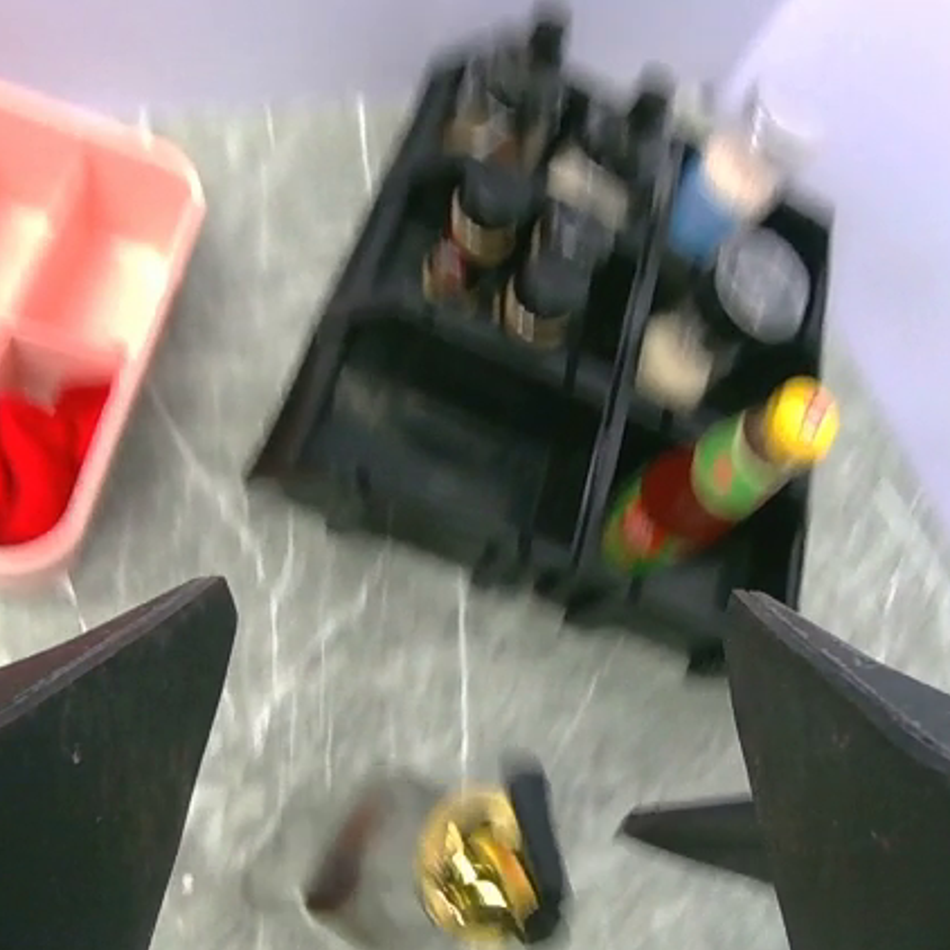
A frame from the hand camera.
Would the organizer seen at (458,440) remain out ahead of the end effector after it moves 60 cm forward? No
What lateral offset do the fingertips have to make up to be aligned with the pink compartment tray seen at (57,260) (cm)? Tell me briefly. 23.7 cm to the left or so.
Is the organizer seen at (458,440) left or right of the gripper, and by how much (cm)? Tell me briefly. From here, 3.2 cm to the left.
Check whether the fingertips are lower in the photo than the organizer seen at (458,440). Yes.
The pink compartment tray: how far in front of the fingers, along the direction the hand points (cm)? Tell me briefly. Something like 30.5 cm.
